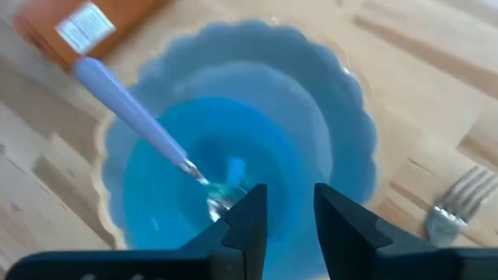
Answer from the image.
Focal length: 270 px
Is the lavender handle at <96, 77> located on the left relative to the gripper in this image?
Yes.
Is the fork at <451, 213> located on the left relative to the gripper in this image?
No.
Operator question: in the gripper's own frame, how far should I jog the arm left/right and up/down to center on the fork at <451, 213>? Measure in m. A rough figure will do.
0.12 m to the right, then 0.06 m down.
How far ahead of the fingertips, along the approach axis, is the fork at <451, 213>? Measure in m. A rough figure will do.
0.07 m.
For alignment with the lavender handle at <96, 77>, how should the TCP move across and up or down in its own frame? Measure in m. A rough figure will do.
0.12 m to the left, then 0.04 m up.
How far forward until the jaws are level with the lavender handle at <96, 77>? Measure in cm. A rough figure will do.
7 cm.
